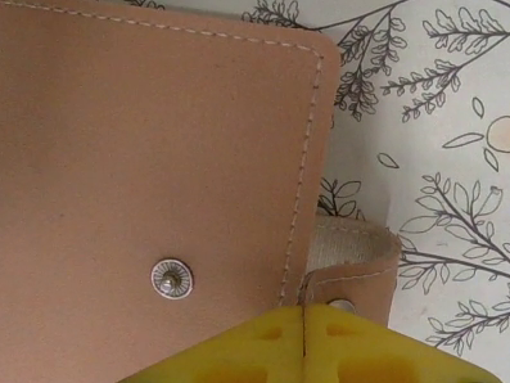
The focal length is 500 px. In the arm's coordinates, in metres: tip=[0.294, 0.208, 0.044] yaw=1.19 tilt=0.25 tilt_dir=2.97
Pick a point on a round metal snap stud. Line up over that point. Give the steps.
Round metal snap stud: at (172, 280)
Going straight down, the gripper lands at: (306, 279)
Error right in the picture ≈ -0.026 m
Error up in the picture ≈ 0.006 m
Picture right, in the arm's axes = (cos(yaw), sin(yaw)) = (cos(1.19), sin(1.19)) = (0.372, 0.928)
Picture up, in the arm's axes = (-sin(yaw), cos(yaw)) = (-0.928, 0.372)
Move = error right · picture right + error up · picture up = -0.026 · (0.372, 0.928) + 0.006 · (-0.928, 0.372) = (-0.015, -0.022) m
Goal = tip + move = (0.294, 0.208) + (-0.015, -0.022) = (0.279, 0.186) m
Distance to move = √((-0.015)² + (-0.022)²) = 0.027 m
Lined up already (within 0.02 m)? 0.027 ≥ 0.02, so no
